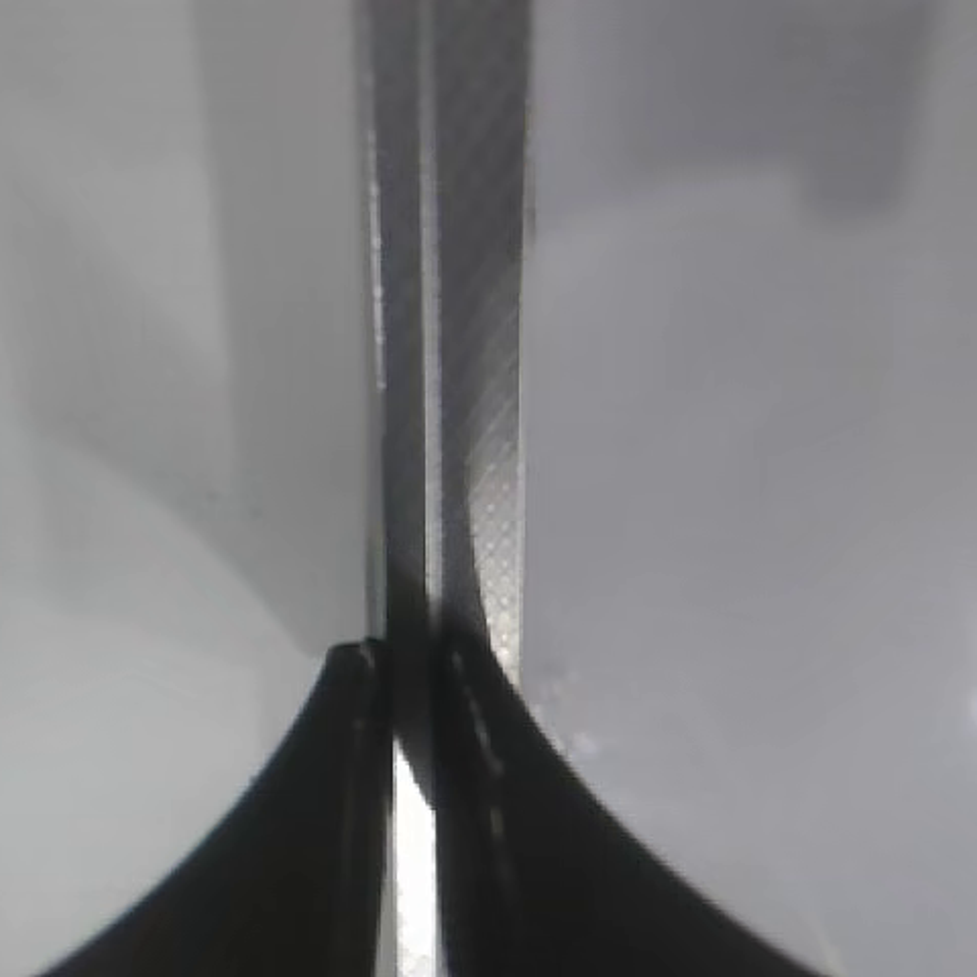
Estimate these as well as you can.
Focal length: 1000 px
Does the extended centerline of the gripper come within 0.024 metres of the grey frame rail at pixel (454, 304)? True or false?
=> false
